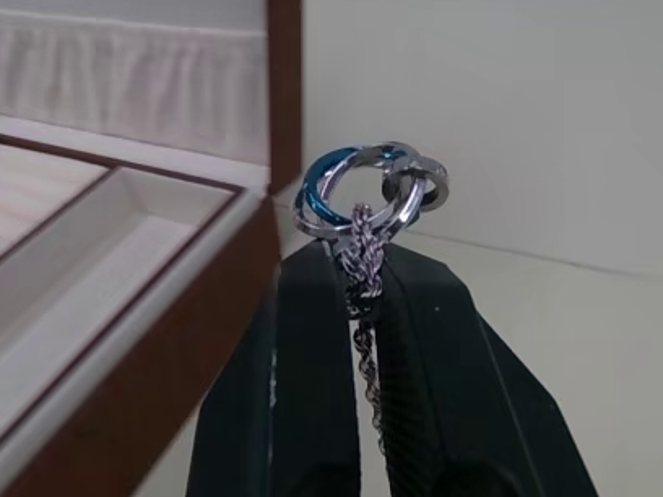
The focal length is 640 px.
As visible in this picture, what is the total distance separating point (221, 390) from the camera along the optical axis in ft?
0.225

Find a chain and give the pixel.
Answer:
[366,246]

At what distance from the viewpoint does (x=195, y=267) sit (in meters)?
0.226

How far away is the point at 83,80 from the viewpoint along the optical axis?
0.300 m

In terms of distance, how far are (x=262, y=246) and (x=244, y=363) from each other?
0.639ft

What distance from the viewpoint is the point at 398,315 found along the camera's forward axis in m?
0.076

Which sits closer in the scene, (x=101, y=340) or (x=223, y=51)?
(x=101, y=340)

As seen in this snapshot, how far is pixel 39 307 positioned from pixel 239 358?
0.636ft

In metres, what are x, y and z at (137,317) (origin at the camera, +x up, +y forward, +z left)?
(-0.022, 0.204, 0.063)

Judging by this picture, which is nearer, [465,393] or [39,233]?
[465,393]

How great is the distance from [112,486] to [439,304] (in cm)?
17.0

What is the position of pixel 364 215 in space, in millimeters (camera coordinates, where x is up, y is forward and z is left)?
(5, 98, -5)

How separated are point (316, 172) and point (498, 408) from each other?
5.5 centimetres

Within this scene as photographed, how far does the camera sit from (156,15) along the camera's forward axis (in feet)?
0.883

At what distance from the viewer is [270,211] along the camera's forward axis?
0.866 ft

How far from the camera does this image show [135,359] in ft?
0.670

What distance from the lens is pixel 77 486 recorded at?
0.624ft

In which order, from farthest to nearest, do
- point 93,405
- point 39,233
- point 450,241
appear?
point 450,241, point 39,233, point 93,405
